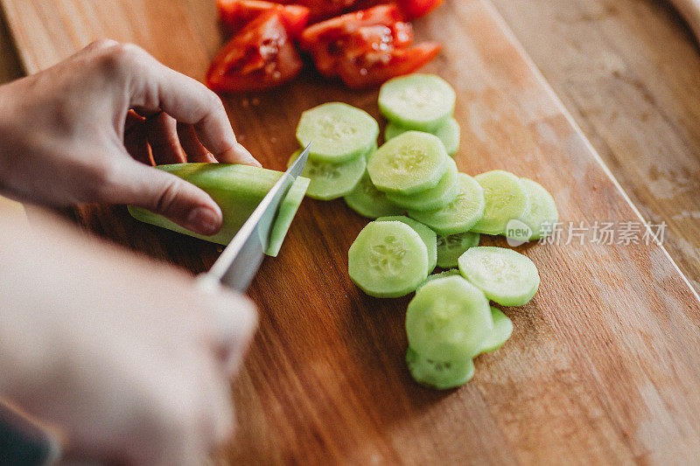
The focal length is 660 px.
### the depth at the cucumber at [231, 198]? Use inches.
12.3 inches

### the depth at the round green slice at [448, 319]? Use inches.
11.3 inches

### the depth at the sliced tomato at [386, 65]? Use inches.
15.1 inches

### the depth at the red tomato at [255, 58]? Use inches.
15.0 inches

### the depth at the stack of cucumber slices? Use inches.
12.9 inches

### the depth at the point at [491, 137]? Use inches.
14.6 inches

